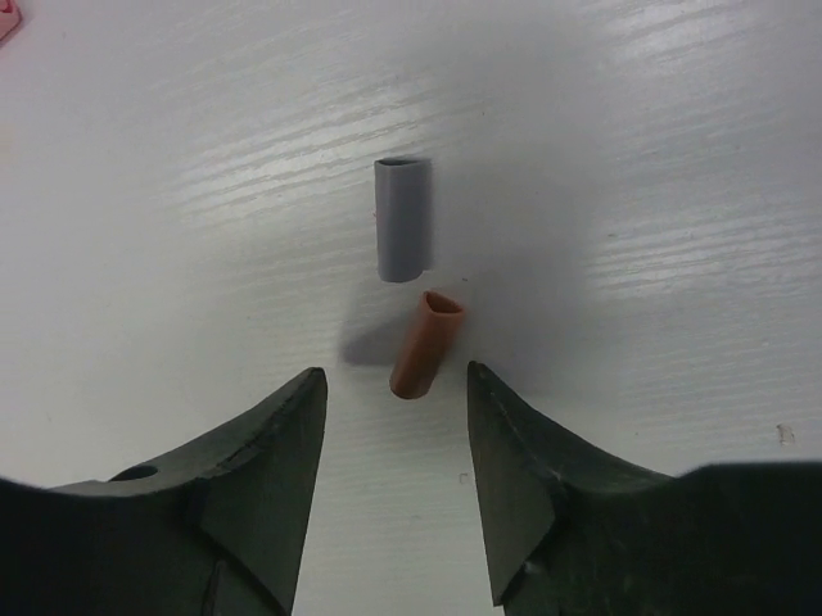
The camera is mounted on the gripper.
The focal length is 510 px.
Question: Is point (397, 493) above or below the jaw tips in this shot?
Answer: below

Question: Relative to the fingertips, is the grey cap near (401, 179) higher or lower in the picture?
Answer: higher

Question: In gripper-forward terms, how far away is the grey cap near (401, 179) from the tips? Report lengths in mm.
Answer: roughly 24 millimeters

